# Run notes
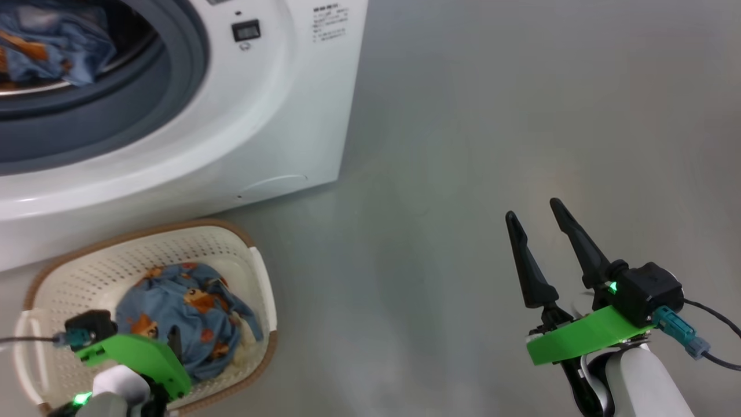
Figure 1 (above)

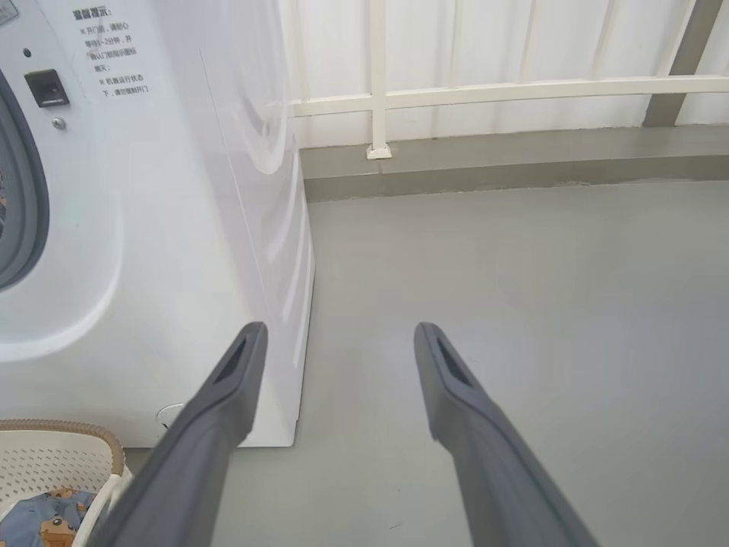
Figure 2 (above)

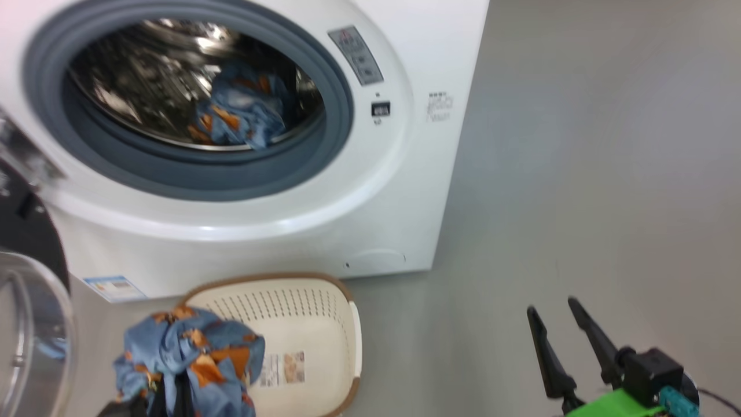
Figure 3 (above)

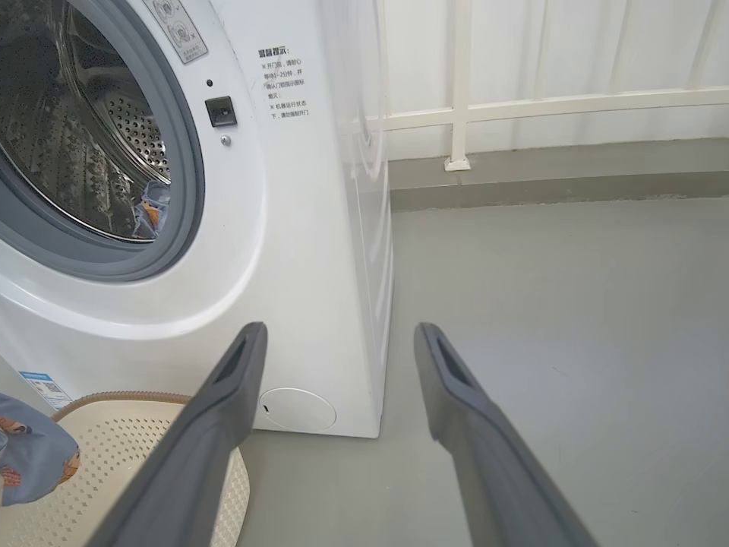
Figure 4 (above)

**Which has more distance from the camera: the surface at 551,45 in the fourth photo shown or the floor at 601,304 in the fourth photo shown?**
surface at 551,45 in the fourth photo shown

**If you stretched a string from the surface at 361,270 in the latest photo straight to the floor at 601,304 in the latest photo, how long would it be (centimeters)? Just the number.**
56.3

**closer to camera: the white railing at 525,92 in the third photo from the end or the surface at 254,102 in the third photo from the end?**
surface at 254,102 in the third photo from the end

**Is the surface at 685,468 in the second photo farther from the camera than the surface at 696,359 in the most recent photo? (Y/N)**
N.

